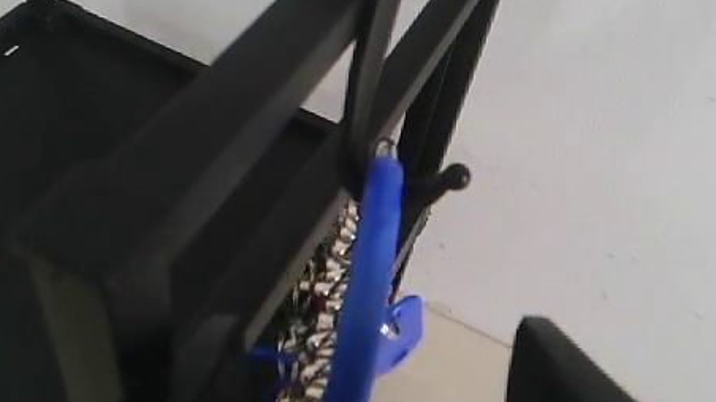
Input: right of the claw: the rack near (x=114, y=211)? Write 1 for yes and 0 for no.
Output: 0
